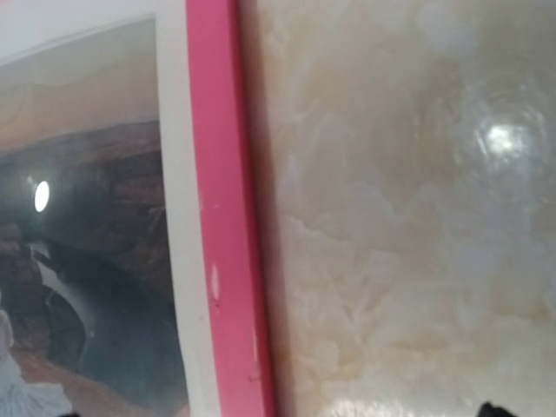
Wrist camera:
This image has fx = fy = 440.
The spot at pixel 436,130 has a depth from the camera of 14 centimeters.
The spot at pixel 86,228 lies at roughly 21 centimeters from the camera.
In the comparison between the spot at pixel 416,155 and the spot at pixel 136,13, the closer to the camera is the spot at pixel 416,155.
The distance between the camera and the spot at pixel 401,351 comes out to 15 centimeters.
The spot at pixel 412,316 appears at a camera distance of 15 centimeters.
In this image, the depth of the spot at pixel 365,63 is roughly 16 centimeters.
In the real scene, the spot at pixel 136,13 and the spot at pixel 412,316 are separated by 19 centimeters, point to point.
